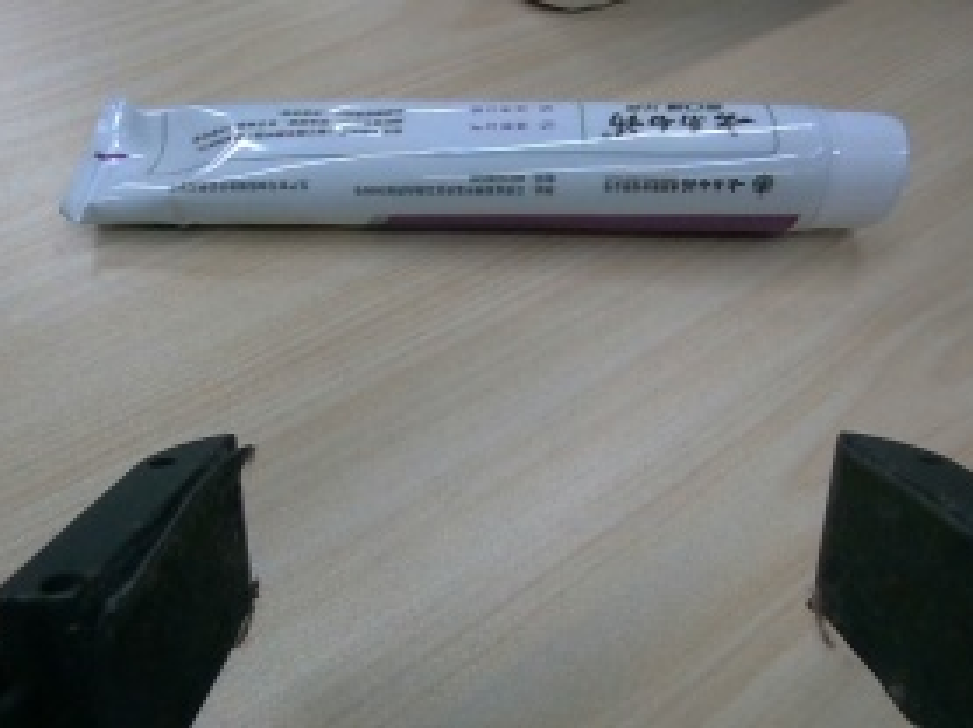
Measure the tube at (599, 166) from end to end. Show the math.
True size ≈ 20.0 cm
Edge pixels: (82, 161), (908, 169)
Apparent size = √((908 − 82)² + (169 − 161)²) = 826 px
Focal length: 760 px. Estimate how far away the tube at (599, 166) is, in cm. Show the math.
Depth = focal length × true size / apparent size = 760 × 20.0 / 826 = 18.4 cm
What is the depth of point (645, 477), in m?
0.15
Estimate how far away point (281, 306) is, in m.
0.17
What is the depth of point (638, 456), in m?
0.16
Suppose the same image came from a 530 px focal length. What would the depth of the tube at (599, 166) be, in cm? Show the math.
Depth = focal length × true size / apparent size = 530 × 20.0 / 826 = 12.8 cm
